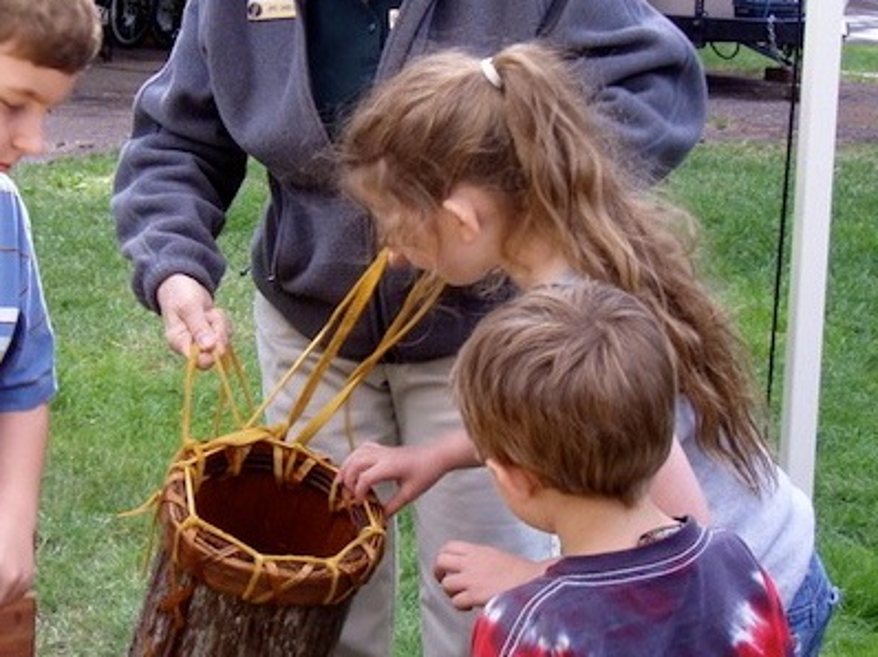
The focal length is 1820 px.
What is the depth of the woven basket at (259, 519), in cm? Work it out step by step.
Opposite edges: (158, 518), (384, 519)
Real size ≈ 29.2 cm
Apparent size = √((384 − 158)² + (519 − 518)²) = 226 px
Distance = focal length × real size / apparent size = 1820 × 29.2 / 226 = 235.2 cm
